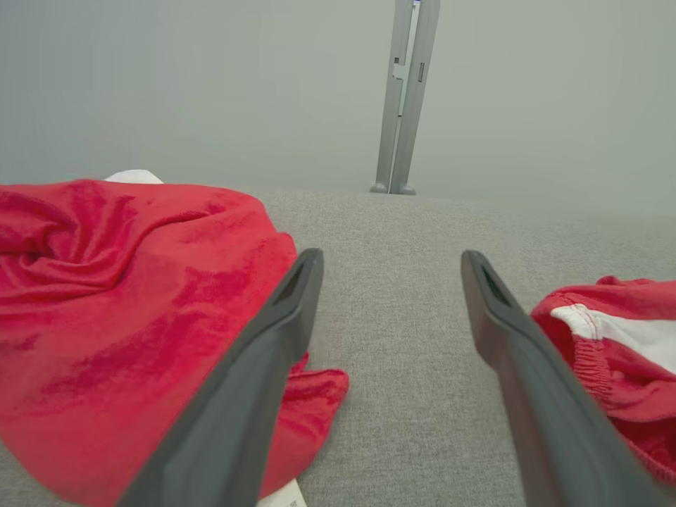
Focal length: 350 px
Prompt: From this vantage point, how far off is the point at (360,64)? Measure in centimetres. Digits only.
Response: 65.2

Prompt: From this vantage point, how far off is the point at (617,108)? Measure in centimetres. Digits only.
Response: 68.9

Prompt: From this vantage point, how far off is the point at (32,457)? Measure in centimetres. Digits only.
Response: 17.6

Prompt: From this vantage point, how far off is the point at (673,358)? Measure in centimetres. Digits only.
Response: 18.5

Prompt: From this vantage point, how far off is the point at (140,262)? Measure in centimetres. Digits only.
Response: 25.5

